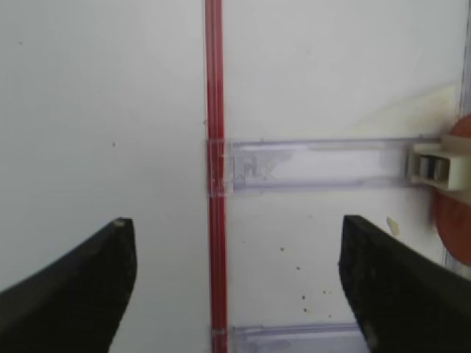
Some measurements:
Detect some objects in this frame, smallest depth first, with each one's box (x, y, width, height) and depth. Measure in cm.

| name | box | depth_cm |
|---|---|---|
| white plastic connector | [408, 135, 63, 69] | 20.3 |
| red round object | [433, 115, 38, 151] | 22.2 |
| clear plastic strip | [230, 138, 208, 55] | 24.2 |
| red strip | [205, 0, 22, 353] | 25.1 |

